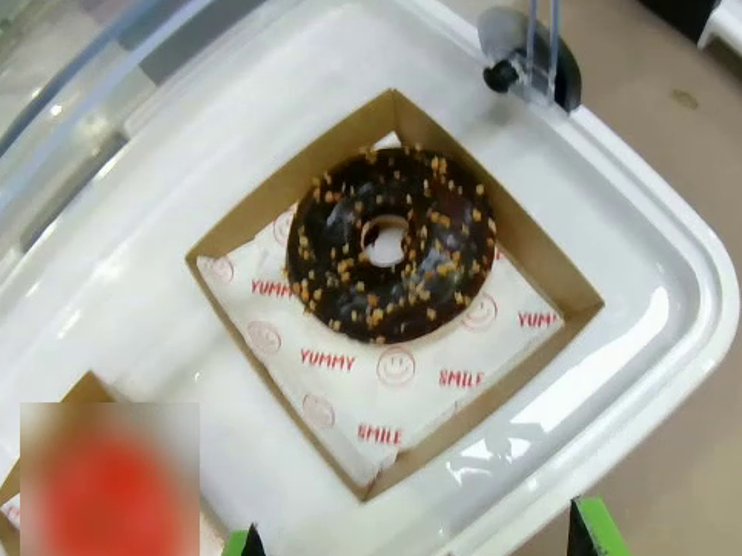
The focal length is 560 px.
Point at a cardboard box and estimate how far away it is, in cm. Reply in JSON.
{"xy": [389, 114], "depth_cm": 24.9}
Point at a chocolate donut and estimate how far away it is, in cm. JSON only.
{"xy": [420, 191], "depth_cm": 22.5}
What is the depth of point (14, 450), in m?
0.286
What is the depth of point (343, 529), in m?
0.249
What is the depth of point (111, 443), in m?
0.243
